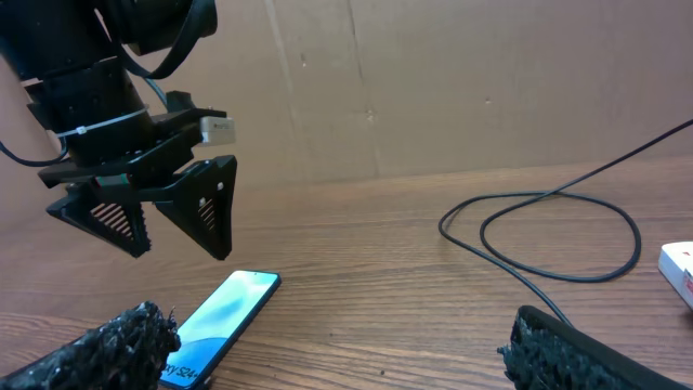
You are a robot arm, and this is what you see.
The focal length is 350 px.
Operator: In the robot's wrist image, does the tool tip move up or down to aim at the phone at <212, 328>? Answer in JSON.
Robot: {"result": "down"}
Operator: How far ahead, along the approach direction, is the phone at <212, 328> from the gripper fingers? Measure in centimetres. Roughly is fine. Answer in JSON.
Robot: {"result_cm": 20}
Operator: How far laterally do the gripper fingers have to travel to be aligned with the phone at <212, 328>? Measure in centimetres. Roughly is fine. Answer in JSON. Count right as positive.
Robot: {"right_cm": -14}
